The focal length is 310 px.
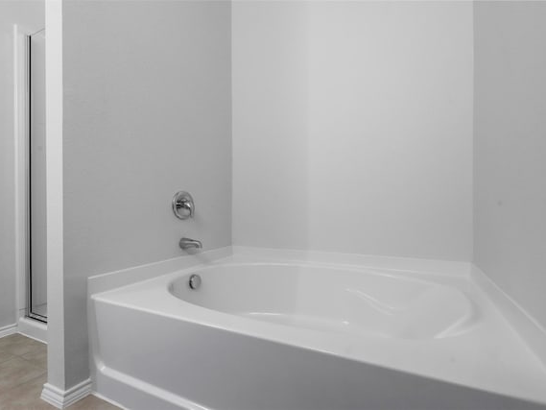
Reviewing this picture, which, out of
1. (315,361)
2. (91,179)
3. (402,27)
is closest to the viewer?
(315,361)

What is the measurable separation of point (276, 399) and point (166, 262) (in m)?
1.03

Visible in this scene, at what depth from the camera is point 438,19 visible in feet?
5.43

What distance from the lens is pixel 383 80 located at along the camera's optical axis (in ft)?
5.85

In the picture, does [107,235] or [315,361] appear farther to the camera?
[107,235]

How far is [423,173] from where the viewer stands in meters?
1.70

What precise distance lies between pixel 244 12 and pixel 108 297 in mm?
2025

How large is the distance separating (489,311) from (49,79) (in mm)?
1918

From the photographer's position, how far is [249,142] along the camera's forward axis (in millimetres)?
2211

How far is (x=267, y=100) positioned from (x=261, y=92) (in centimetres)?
8

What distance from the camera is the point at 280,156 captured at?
2.09 m

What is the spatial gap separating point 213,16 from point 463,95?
5.29 ft

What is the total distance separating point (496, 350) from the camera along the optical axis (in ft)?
2.76

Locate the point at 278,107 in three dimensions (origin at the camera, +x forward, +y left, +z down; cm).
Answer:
(209, -4, -66)

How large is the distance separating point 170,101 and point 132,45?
0.32m

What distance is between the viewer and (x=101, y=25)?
138 centimetres

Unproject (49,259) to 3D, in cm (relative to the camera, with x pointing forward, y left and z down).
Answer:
(129, 93, 23)

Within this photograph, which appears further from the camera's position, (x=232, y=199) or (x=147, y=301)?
(x=232, y=199)

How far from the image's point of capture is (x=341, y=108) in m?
1.90

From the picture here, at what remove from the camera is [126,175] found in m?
1.50

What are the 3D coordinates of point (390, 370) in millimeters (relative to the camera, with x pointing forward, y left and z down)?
(755, -283, 399)

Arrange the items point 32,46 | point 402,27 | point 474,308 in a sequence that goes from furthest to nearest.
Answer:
1. point 32,46
2. point 402,27
3. point 474,308

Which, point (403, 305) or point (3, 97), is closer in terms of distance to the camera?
point (403, 305)
